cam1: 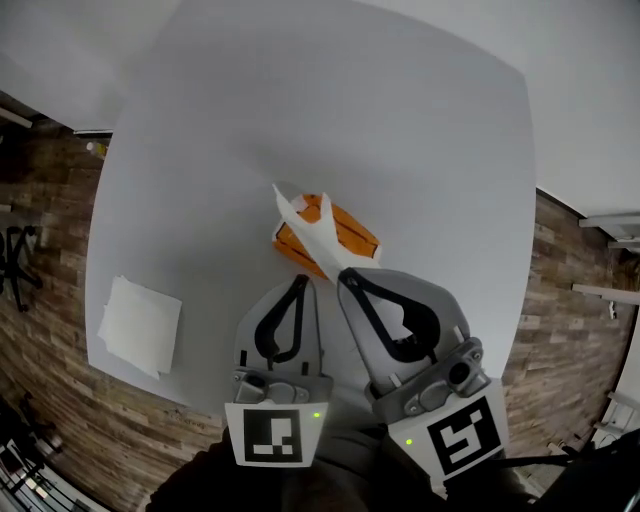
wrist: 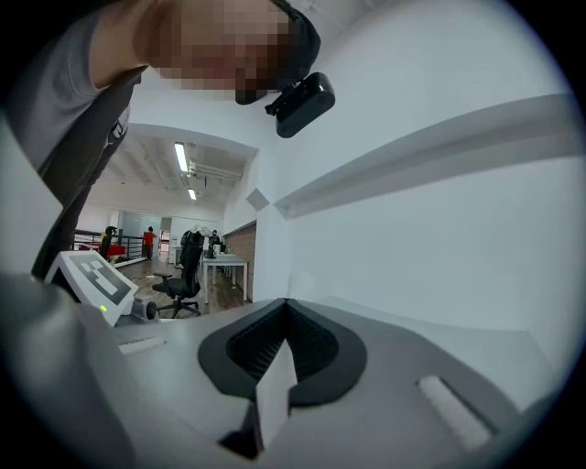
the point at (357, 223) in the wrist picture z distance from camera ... 72.1 centimeters.
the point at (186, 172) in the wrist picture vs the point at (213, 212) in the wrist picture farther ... The point at (213, 212) in the wrist picture.
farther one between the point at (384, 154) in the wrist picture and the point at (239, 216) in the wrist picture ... The point at (239, 216) in the wrist picture.
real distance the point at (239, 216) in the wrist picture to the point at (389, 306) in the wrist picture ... 311.4 centimeters.
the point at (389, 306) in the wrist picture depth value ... 51.4 centimeters.
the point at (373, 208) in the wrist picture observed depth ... 64.5 centimeters.
